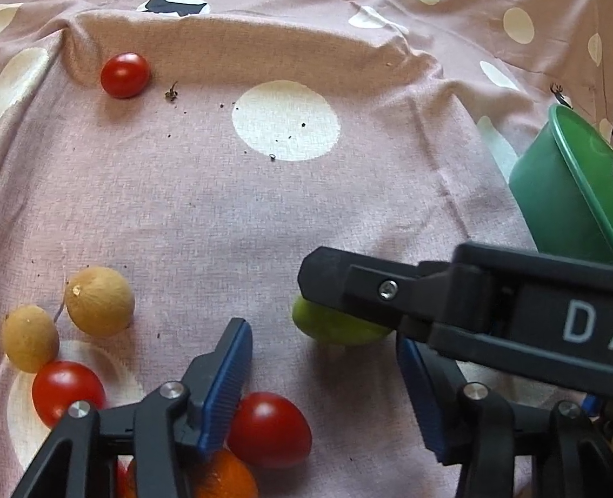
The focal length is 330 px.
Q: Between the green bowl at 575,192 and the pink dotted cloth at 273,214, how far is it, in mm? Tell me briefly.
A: Somewhere around 158 millimetres.
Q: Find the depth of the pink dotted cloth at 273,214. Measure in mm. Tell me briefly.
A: Close to 156 millimetres.
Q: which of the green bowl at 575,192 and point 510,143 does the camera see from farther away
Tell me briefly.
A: Point 510,143 is further.
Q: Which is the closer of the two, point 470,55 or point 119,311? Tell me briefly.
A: Point 119,311, I think.
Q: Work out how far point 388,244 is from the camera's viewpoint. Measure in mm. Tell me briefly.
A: It's roughly 164 millimetres from the lens.
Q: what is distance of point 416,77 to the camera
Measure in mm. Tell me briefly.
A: Roughly 214 millimetres from the viewpoint.
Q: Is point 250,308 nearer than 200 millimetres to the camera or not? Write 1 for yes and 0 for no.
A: 1
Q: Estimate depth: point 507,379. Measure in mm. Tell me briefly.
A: 132 millimetres.
